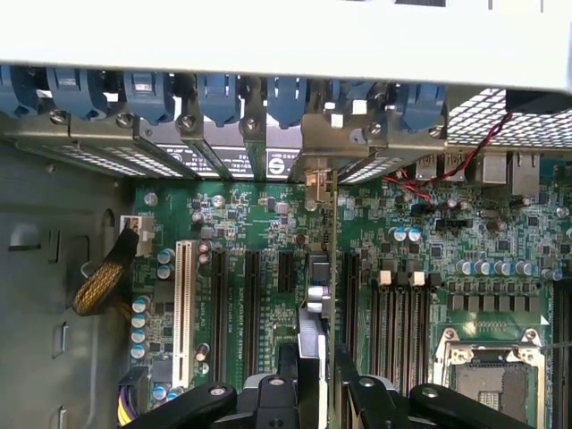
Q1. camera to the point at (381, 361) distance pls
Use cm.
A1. Approximately 22 cm.

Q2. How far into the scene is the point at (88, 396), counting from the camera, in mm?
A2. Approximately 181 mm.

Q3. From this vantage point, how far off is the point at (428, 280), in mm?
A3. Approximately 213 mm.

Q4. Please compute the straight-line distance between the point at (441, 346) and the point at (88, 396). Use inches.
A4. Approximately 8 in.

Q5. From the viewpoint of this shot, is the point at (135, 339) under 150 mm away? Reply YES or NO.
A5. NO.

